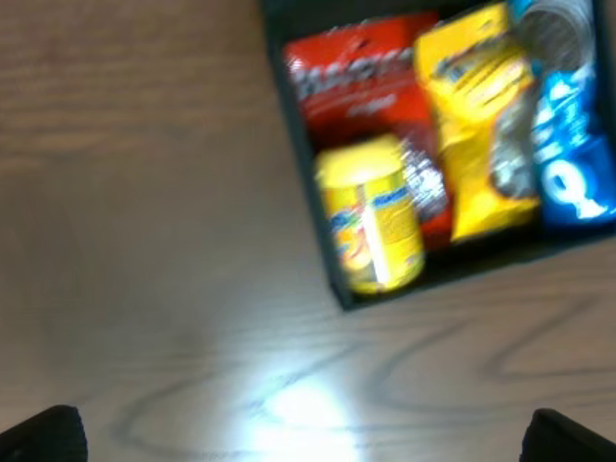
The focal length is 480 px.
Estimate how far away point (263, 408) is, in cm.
38.3
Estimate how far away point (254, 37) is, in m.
0.342
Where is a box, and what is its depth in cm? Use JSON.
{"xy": [496, 248], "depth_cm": 32.9}
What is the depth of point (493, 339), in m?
0.386
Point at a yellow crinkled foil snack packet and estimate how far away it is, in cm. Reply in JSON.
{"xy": [470, 60], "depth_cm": 31.0}
